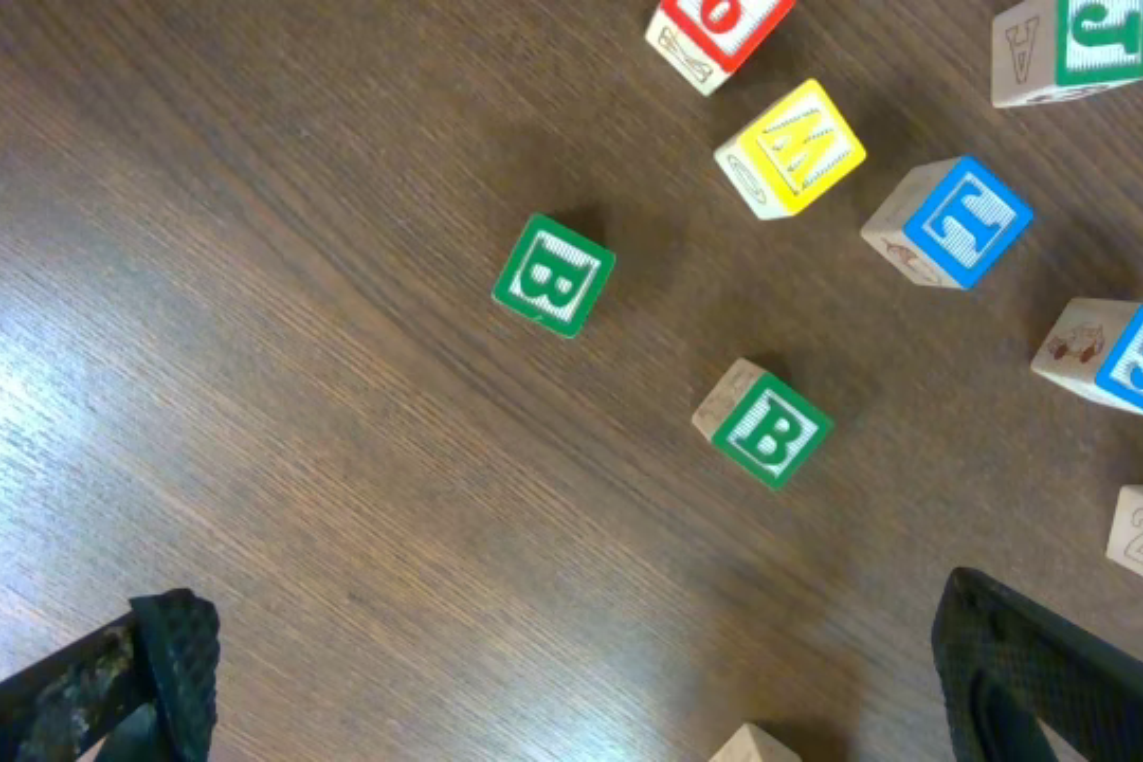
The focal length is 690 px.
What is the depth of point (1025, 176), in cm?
24.1
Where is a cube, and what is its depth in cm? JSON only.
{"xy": [1127, 352], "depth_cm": 22.1}
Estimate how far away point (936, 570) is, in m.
0.268
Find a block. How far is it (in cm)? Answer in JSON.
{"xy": [951, 219], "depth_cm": 21.3}
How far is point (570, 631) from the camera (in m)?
0.272
